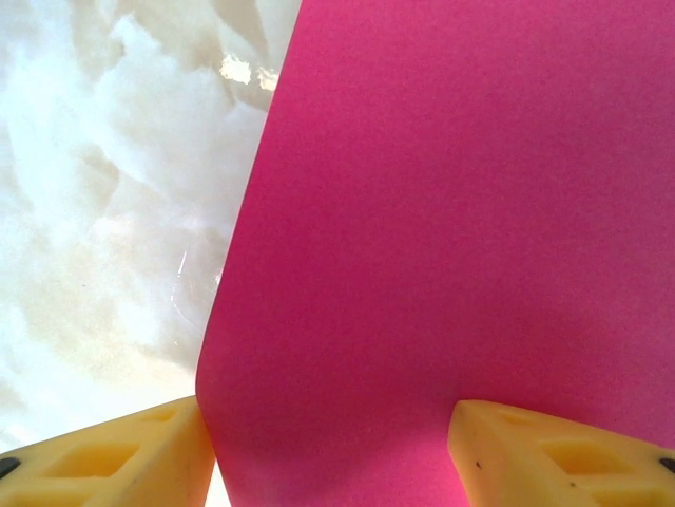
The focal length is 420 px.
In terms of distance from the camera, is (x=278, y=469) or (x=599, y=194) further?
(x=278, y=469)

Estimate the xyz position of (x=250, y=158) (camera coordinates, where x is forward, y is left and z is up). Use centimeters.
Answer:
(8.4, 1.8, 2.0)

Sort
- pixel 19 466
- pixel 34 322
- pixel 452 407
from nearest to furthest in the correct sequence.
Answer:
1. pixel 19 466
2. pixel 452 407
3. pixel 34 322

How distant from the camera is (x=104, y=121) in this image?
91 millimetres

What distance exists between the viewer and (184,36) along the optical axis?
0.264 feet

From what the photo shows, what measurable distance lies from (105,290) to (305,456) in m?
0.064

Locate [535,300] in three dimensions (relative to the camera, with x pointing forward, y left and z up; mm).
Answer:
(76, -36, -8)

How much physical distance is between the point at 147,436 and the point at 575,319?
7.9 cm

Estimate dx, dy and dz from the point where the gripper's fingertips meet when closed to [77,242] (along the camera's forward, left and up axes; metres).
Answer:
(0.009, 0.066, 0.039)

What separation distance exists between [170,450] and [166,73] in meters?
0.072

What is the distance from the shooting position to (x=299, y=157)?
0.078 m

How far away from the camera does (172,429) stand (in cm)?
7.3

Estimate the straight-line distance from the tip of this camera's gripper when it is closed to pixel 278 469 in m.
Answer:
0.019

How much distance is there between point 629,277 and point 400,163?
0.147 feet

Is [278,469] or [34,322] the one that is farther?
[34,322]

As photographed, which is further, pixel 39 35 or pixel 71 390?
pixel 71 390

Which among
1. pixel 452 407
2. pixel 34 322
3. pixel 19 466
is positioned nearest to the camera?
pixel 19 466

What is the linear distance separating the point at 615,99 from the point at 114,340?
12.2 cm

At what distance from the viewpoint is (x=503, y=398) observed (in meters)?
0.083

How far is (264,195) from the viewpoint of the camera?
3.18 inches

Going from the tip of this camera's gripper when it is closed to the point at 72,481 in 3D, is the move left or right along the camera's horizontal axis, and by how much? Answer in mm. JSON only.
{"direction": "left", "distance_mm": 38}

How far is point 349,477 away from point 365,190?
0.212 ft

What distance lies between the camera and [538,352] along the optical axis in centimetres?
7.8

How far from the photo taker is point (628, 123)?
0.066 meters

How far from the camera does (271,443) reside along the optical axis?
0.301 ft

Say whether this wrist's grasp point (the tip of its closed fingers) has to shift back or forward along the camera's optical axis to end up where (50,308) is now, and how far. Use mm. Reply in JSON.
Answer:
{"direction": "forward", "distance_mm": 19}

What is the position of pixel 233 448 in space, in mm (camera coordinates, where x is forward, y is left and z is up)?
(92, 23, -42)
